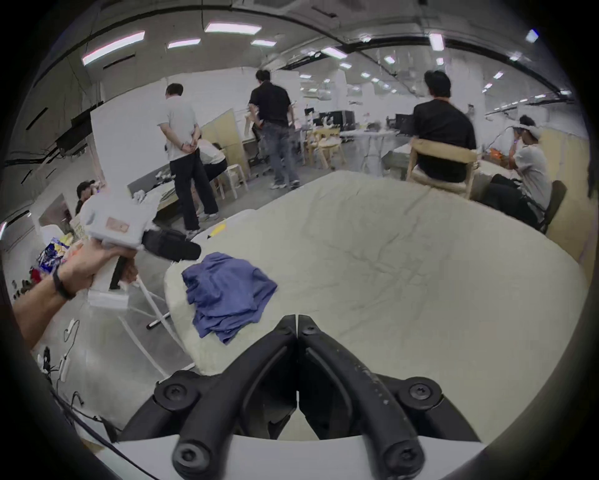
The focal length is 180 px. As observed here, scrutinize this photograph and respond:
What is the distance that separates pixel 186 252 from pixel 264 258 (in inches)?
10.23

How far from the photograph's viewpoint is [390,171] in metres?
1.759

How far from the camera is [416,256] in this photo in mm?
419

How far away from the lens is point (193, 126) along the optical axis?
1359 mm

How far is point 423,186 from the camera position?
78.3 centimetres

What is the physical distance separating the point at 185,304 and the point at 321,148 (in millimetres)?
3165

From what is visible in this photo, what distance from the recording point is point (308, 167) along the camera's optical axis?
321.3 cm

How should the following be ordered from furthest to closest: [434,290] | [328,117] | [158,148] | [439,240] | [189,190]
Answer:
1. [328,117]
2. [158,148]
3. [189,190]
4. [439,240]
5. [434,290]

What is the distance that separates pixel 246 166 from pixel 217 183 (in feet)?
2.079

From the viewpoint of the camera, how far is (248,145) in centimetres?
411.3

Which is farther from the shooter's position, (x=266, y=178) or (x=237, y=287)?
(x=266, y=178)

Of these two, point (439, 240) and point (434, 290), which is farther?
point (439, 240)

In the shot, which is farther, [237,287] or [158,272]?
[158,272]

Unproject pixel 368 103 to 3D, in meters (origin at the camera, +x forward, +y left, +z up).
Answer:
(5.731, -2.961, 5.888)

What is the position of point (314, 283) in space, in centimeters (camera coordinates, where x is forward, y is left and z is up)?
(41.6, -3.4, -10.4)

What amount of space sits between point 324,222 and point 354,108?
799.7 centimetres

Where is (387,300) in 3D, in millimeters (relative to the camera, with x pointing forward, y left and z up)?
(341, -191, -130)

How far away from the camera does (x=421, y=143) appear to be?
886 millimetres

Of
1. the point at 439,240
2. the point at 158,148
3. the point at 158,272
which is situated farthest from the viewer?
the point at 158,148

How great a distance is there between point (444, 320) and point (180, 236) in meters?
0.540

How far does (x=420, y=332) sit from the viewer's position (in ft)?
0.867

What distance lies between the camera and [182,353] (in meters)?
0.757

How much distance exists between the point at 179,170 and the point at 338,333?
193.5cm
